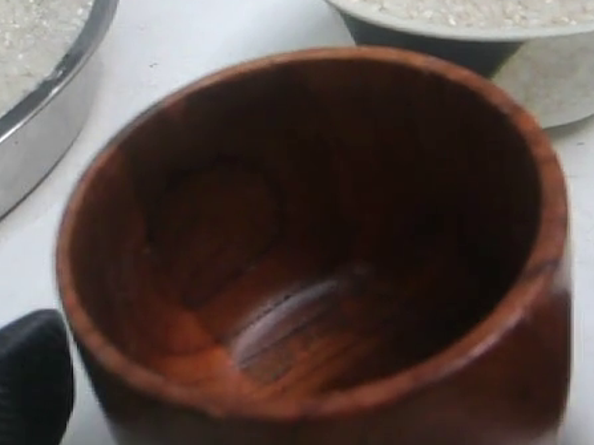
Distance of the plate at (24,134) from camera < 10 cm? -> no
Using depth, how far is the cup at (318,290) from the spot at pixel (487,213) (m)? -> 0.043 m
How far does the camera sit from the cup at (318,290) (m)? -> 0.138 m
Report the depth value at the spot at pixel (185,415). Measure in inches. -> 2.8 in
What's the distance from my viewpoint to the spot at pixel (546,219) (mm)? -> 80 mm
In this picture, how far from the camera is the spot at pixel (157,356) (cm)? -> 11.6 cm
